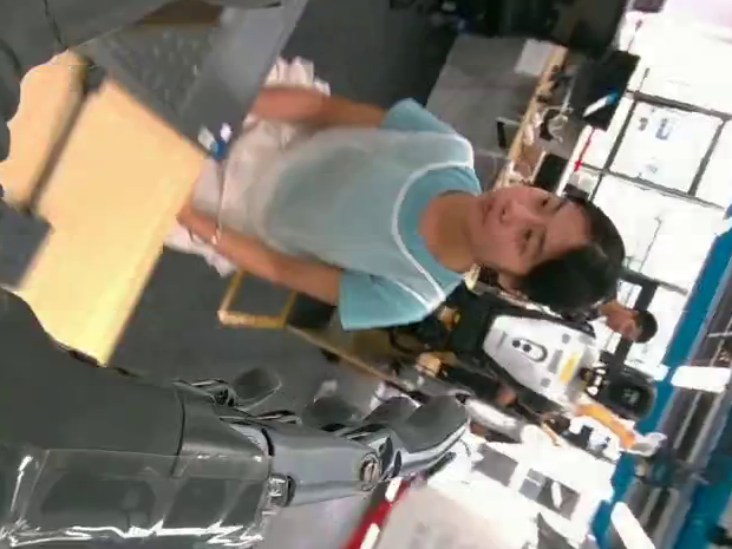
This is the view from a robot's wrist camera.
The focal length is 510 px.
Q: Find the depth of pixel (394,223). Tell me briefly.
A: Depth: 872 mm.
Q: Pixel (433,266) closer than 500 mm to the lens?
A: No.
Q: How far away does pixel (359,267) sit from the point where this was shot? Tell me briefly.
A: About 913 mm.
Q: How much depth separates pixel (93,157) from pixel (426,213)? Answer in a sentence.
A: Pixel (426,213) is farther by 406 mm.
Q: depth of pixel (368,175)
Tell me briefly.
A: Approximately 897 mm.
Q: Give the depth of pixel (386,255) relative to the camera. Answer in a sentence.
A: Its depth is about 885 mm.
